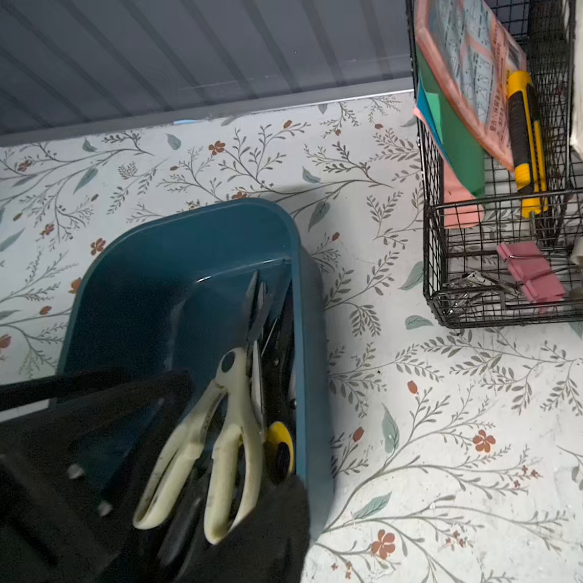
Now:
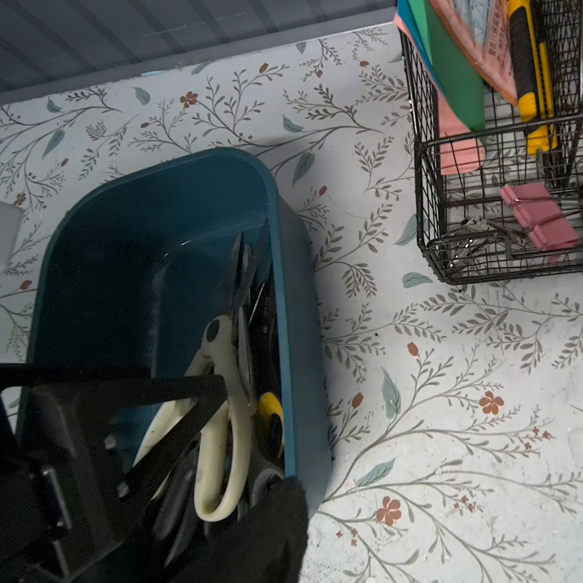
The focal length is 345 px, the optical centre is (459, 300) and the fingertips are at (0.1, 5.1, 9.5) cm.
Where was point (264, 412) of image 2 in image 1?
[273, 440]
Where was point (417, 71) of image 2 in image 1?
[428, 144]
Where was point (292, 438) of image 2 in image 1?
[304, 460]
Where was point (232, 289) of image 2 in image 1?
[248, 323]
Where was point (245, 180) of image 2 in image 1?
[269, 225]
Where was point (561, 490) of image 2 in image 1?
[547, 528]
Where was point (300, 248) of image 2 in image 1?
[314, 287]
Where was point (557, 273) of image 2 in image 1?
[546, 322]
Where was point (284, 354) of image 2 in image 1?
[299, 384]
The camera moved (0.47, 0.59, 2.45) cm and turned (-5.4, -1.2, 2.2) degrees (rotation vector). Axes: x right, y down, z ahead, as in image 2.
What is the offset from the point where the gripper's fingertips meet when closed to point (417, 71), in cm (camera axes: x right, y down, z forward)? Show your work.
In image 1: (428, 144)
Lens distortion: small
With the camera's turn undone = (428, 144) rotated by (5.4, 1.2, -2.2) degrees = (427, 105)
Disparity in y = 105 - 71 = 34 px
Pixels from centre = 105 - 300 = -195 px
Depth = (focal length × move down - pixels from centre × move ahead) / disparity = (345 × 0.59 - (-195) × 2.45) / 34 = (203.55 - (-477.75)) / 34 = 681.3 / 34 = 20.0 cm
Right of the camera ≈ -2.4 cm
Down from the camera ≈ -12.3 cm
Offset = (right, down, depth) - fingertips = (-2.4, -12.3, 20.0) - (0.1, 5.1, 9.5) = (-2.5, -17.4, 10.5) cm
Is that point where the fingertips would close? no
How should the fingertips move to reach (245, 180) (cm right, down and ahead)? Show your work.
In image 1: (269, 225)
Lens distortion: small
With the camera's turn undone = (269, 225) rotated by (5.4, 1.2, -2.2) degrees = (270, 199)
Disparity in x = 270 - 245 = 25 px
Pixels from centre = 270 - 459 = -189 px
Depth = (focal length × move right - pixels from centre × move ahead) / disparity = (345 × 0.47 - (-189) × 2.45) / 25 = (162.15 - (-463.05)) / 25 = 625.2 / 25 = 25.0 cm
Right of the camera ≈ -15.5 cm
Down from the camera ≈ -8.1 cm
Offset = (right, down, depth) - fingertips = (-15.5, -8.1, 25.0) - (0.1, 5.1, 9.5) = (-15.6, -13.2, 15.5) cm
Is that point where the fingertips would close? no
